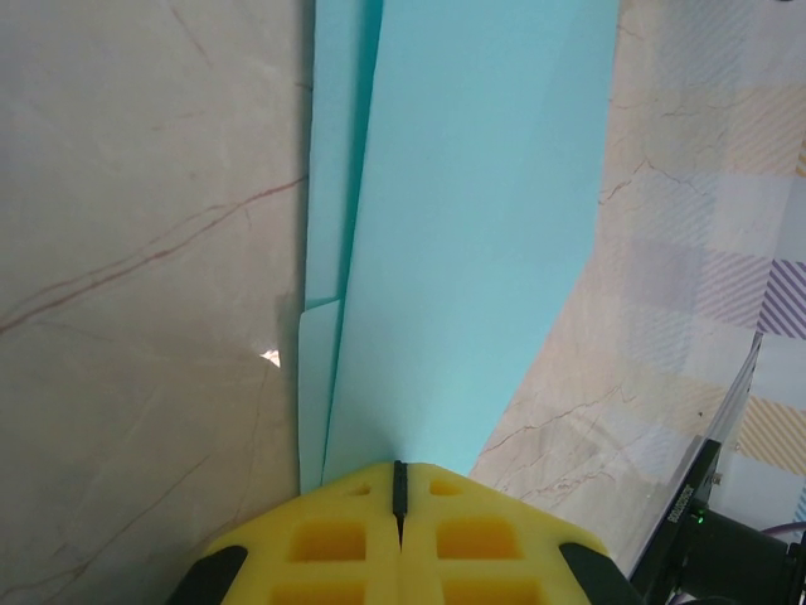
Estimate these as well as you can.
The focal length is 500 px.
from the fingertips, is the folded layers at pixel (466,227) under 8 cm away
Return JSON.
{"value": true}
